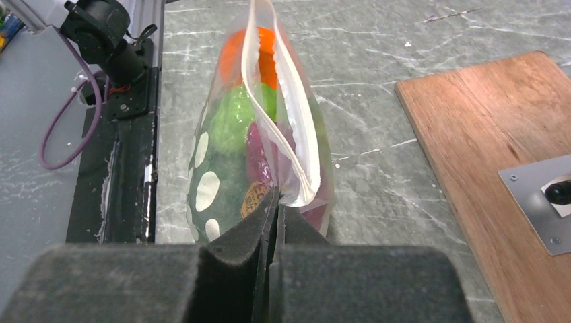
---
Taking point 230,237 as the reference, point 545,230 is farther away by 219 mm.
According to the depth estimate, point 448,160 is 362 mm from the camera.
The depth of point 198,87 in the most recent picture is 508 mm.
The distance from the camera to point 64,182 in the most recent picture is 442 mm.
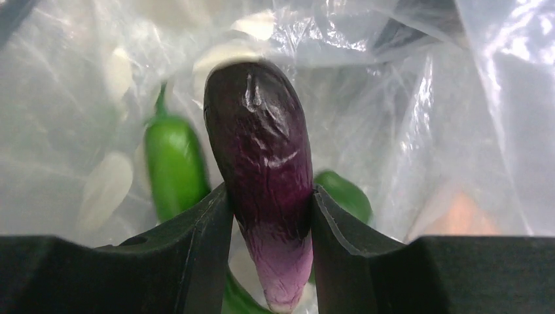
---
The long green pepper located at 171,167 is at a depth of 152 mm.
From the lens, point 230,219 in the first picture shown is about 181 mm away.
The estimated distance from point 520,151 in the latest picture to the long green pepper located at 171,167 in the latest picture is 484 mm.
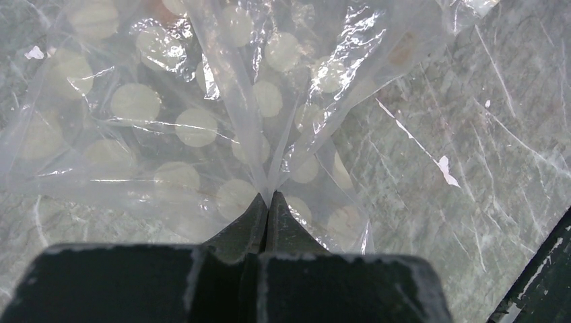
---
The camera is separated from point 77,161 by 221 mm.
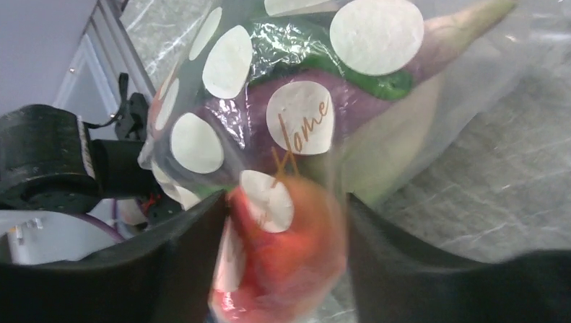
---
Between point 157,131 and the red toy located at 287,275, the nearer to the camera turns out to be the red toy located at 287,275.
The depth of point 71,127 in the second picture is 177 mm.
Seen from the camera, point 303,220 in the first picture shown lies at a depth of 100 mm.
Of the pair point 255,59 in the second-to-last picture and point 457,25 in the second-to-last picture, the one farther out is point 457,25 in the second-to-last picture.
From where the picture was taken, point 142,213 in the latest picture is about 377 mm away.
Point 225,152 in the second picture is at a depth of 113 mm.
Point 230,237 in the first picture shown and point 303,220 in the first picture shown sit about 27 mm from each other.
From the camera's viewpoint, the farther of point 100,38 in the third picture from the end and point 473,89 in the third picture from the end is point 473,89 in the third picture from the end.
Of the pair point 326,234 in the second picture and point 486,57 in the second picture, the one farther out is point 486,57 in the second picture.
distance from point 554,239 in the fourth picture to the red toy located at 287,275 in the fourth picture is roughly 146 mm
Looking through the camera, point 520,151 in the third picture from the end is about 411 mm away.
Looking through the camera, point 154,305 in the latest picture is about 73 mm away.
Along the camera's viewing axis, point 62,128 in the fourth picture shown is 269 mm out.
